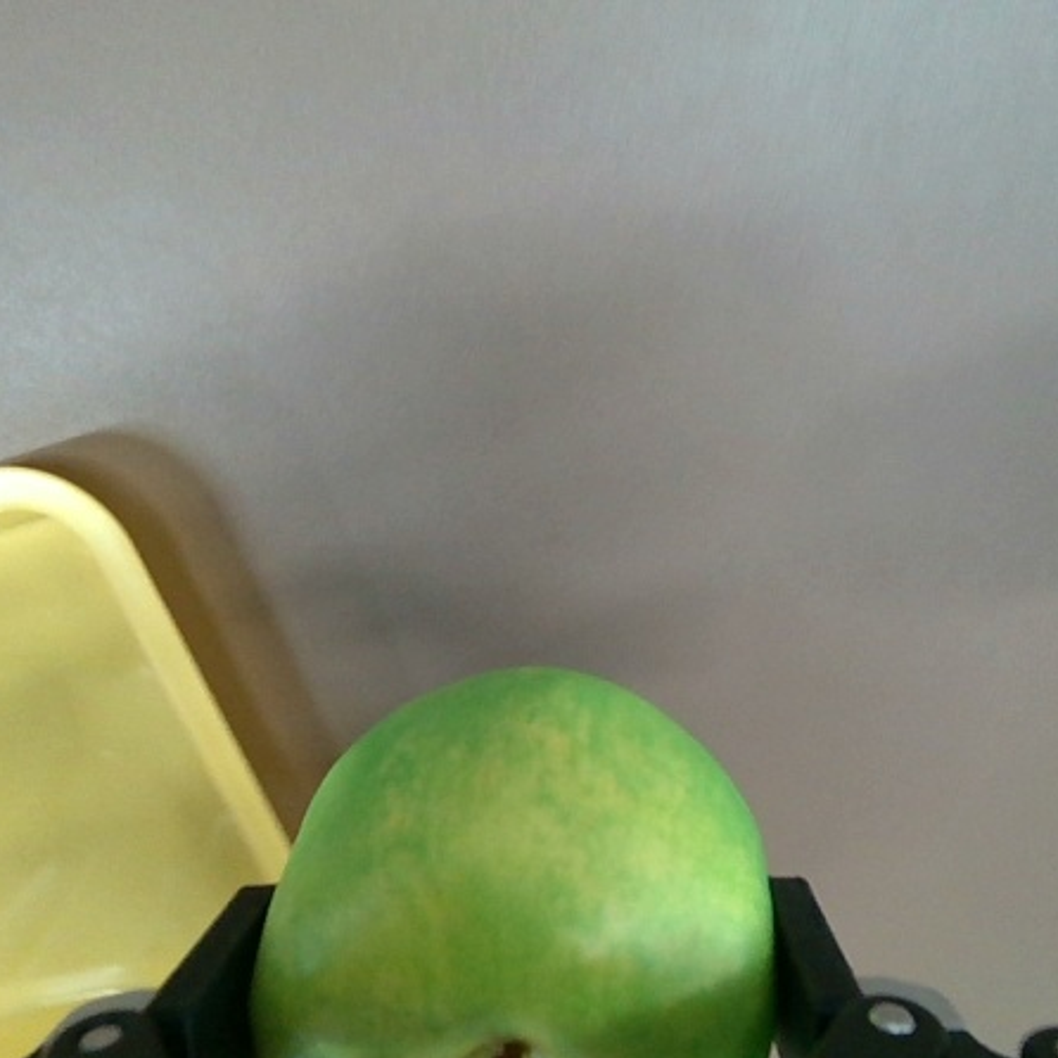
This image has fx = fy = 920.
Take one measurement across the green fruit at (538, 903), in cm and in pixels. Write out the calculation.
Actual size ~ 7.3 cm
Opposite edges: (271, 903), (769, 903)
Size in the image = 769 - 271 = 498 px
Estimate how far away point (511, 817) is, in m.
0.127
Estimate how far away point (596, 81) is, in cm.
25.0
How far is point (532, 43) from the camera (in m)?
0.248
